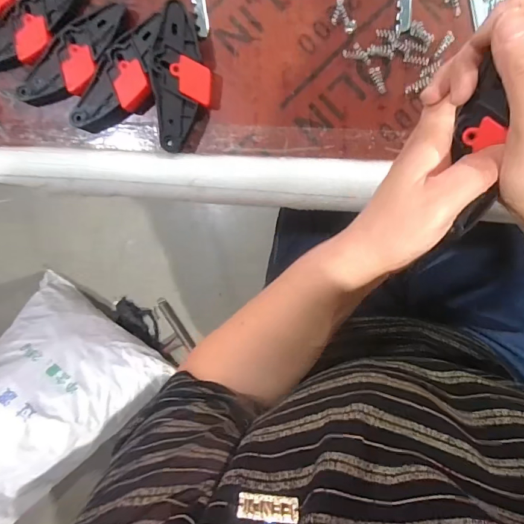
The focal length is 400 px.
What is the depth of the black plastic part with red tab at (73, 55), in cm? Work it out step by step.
Endpoints: (115, 3), (37, 106)
Actual size ≈ 11.7 cm
Size in the image = √((115 - 37)² + (106 - 3)²) = 129 px
Distance from the camera = focal length × actual size / size in the image = 400 × 11.7 / 129 = 36.3 cm
